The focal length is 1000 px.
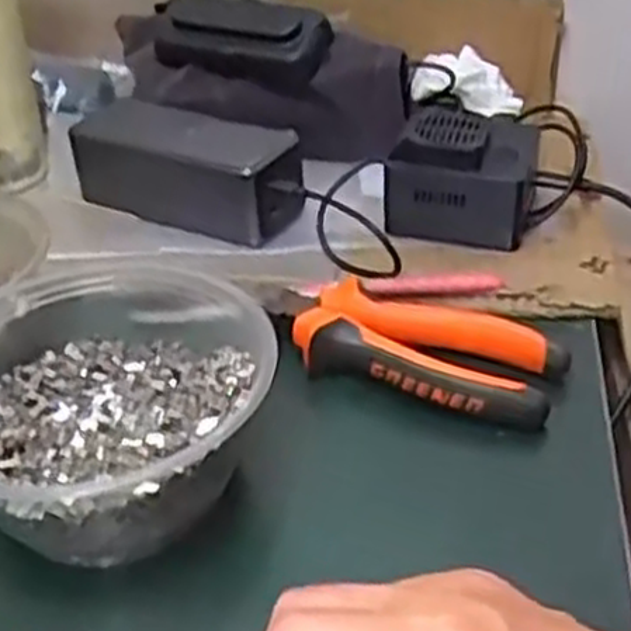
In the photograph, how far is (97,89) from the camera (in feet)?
2.183

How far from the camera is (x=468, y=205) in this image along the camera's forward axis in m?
0.523

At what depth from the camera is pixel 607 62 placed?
0.640 m

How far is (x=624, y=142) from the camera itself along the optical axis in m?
0.692

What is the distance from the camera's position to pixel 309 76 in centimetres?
59.9

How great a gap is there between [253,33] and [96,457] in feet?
1.014

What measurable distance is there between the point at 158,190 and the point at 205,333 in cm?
10.6

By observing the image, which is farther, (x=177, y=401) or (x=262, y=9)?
(x=262, y=9)

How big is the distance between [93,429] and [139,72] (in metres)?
0.298

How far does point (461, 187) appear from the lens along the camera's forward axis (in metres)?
0.519

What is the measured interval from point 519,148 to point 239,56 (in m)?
0.182

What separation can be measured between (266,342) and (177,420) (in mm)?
45

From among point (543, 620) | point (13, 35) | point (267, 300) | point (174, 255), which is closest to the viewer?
point (543, 620)

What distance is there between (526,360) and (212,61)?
0.911ft

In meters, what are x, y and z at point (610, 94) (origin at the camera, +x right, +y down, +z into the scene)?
(0.200, -0.149, 0.663)

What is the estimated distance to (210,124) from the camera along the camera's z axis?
56.5 cm

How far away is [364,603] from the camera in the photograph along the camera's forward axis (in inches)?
11.48

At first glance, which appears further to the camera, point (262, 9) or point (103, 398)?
point (262, 9)

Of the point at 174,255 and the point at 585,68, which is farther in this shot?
the point at 585,68

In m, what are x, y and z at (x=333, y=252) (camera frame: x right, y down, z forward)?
(0.010, -0.034, 0.543)

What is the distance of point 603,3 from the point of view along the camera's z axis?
59.7 cm

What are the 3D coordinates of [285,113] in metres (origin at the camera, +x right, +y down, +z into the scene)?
(-0.018, -0.124, 0.613)

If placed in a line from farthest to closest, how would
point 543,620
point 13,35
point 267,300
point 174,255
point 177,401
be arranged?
1. point 13,35
2. point 174,255
3. point 267,300
4. point 177,401
5. point 543,620
